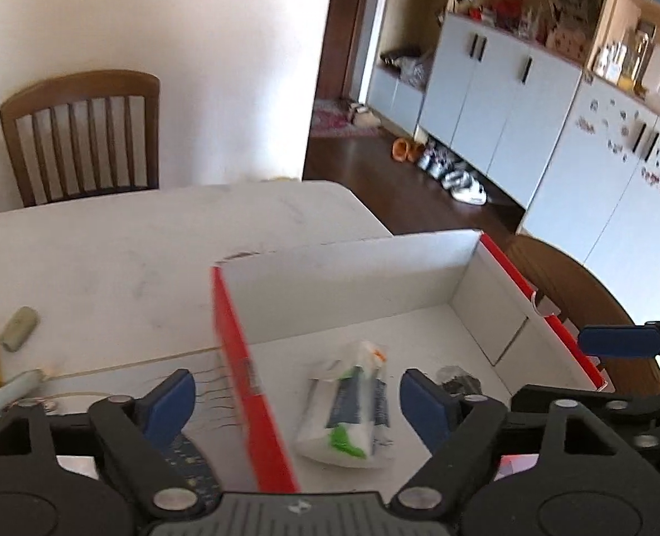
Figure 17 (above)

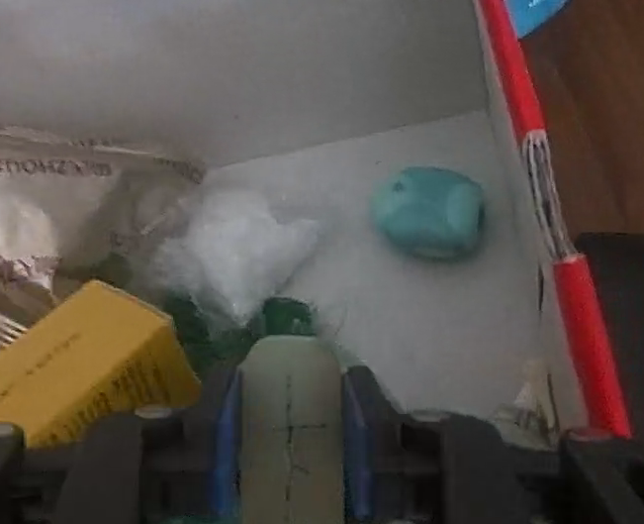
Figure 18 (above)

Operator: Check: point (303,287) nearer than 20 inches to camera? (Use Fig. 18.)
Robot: yes
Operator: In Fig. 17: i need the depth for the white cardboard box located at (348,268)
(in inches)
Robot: 15.2 inches
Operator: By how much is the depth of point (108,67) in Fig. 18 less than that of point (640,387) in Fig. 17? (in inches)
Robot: 7.5 inches
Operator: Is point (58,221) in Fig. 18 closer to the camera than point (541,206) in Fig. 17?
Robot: yes
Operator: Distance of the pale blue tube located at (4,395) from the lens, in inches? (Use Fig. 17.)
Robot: 10.2 inches
